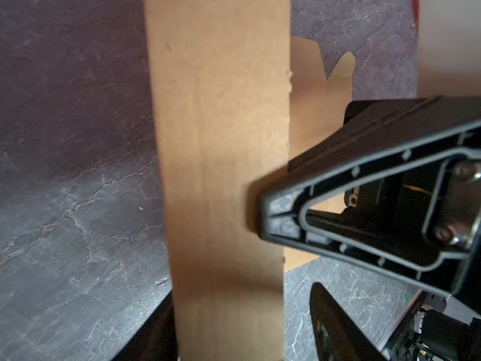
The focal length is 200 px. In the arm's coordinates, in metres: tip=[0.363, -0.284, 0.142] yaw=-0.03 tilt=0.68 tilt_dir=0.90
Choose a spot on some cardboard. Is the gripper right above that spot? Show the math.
Cardboard: at (218, 44)
Going straight down, the gripper lands at: (245, 296)
Gap right in the image ~ -0.026 m
Gap up in the image ~ 0.082 m
Image right, in the arm's axes = (cos(yaw), sin(yaw)) = (cos(-0.03), sin(-0.03)) = (1.000, -0.030)
Image up, in the arm's axes = (-sin(yaw), cos(yaw)) = (0.030, 1.000)
Move = gap right * image right + gap up * image up = -0.026 * (1.000, -0.030) + 0.082 * (0.030, 1.000) = (-0.024, 0.083) m
Target = tip + move = (0.363, -0.284) + (-0.024, 0.083) = (0.339, -0.201) m
Distance to move = sqrt((-0.024)**2 + 0.083**2) = 0.086 m
Lined up (within 0.02 m)? 0.086 >= 0.02, so no
